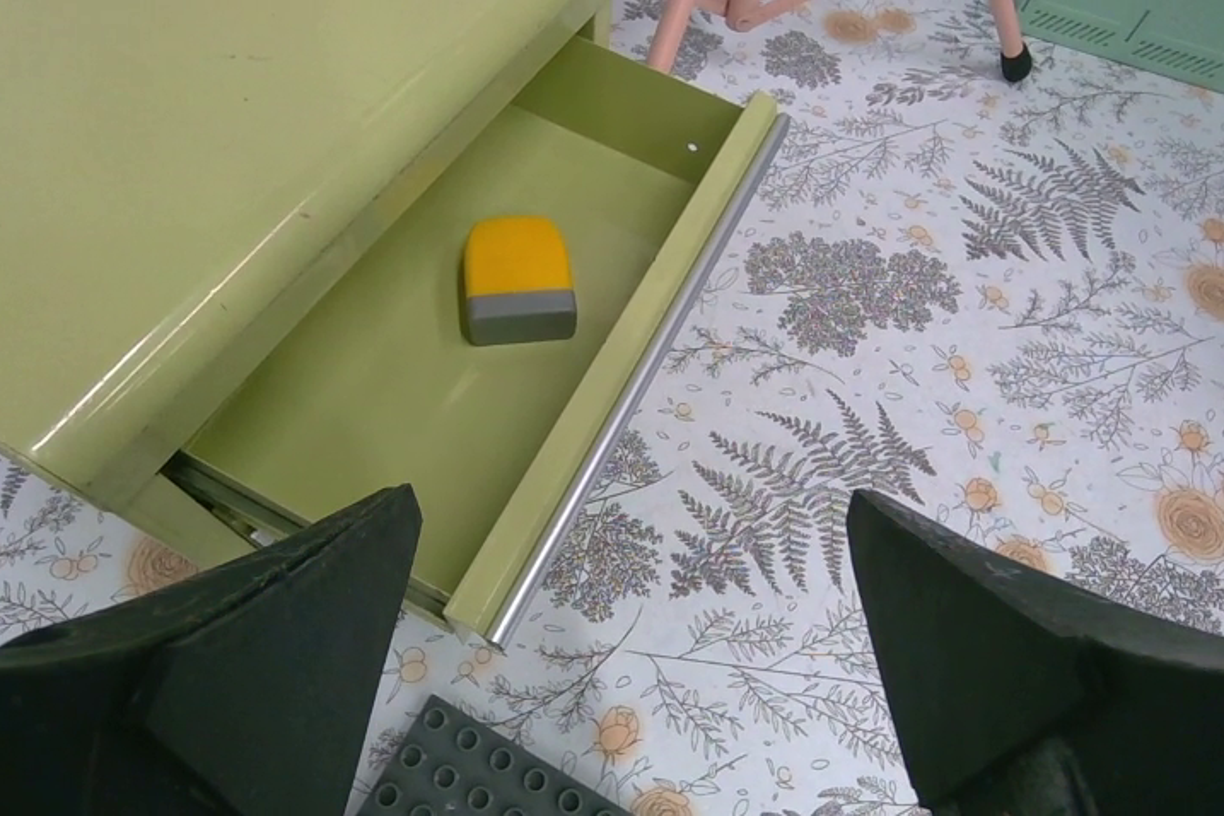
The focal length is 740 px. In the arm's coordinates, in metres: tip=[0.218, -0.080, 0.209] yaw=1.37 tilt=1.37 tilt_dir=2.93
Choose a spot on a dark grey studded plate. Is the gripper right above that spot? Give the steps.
Dark grey studded plate: at (458, 772)
Spot straight below the gripper: (596, 672)
Gap right in the picture: about -0.055 m
Gap up in the picture: about -0.042 m
Picture right, in the arm's axes = (cos(yaw), sin(yaw)) = (cos(1.37), sin(1.37)) = (0.199, 0.980)
Picture up, in the arm's axes = (-sin(yaw), cos(yaw)) = (-0.980, 0.199)
Move = gap right * picture right + gap up * picture up = -0.055 * (0.199, 0.980) + (-0.042) * (-0.980, 0.199) = (0.030, -0.062) m
Goal = tip + move = (0.218, -0.080) + (0.030, -0.062) = (0.248, -0.142) m
Distance to move = sqrt(0.030^2 + (-0.062)^2) = 0.069 m
Lined up (within 0.02 m)? 0.069 >= 0.02, so no
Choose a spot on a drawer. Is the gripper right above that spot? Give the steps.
Drawer: at (378, 405)
Spot straight below the gripper: (596, 672)
Gap right in the picture: about -0.090 m
Gap up in the picture: about 0.083 m
Picture right, in the arm's axes = (cos(yaw), sin(yaw)) = (cos(1.37), sin(1.37)) = (0.199, 0.980)
Picture up, in the arm's axes = (-sin(yaw), cos(yaw)) = (-0.980, 0.199)
Move = gap right * picture right + gap up * picture up = -0.090 * (0.199, 0.980) + 0.083 * (-0.980, 0.199) = (-0.099, -0.072) m
Goal = tip + move = (0.218, -0.080) + (-0.099, -0.072) = (0.119, -0.152) m
Distance to move = sqrt((-0.099)^2 + (-0.072)^2) = 0.122 m
Lined up (within 0.02 m)? 0.122 >= 0.02, so no
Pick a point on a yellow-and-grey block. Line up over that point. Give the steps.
Yellow-and-grey block: at (518, 268)
Spot straight below the gripper: (596, 672)
Gap right in the picture: about -0.039 m
Gap up in the picture: about 0.139 m
Picture right, in the arm's axes = (cos(yaw), sin(yaw)) = (cos(1.37), sin(1.37)) = (0.199, 0.980)
Picture up, in the arm's axes = (-sin(yaw), cos(yaw)) = (-0.980, 0.199)
Move = gap right * picture right + gap up * picture up = -0.039 * (0.199, 0.980) + 0.139 * (-0.980, 0.199) = (-0.144, -0.011) m
Goal = tip + move = (0.218, -0.080) + (-0.144, -0.011) = (0.074, -0.091) m
Distance to move = sqrt((-0.144)^2 + (-0.011)^2) = 0.144 m
Already lined up (within 0.02 m)? 0.144 >= 0.02, so no
